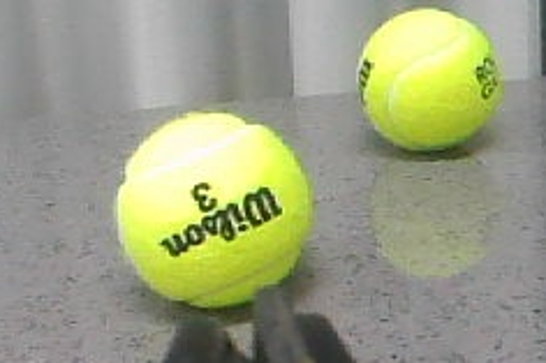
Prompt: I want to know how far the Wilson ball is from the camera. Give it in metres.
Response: 0.370 metres

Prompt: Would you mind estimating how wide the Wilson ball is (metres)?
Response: 0.068 metres

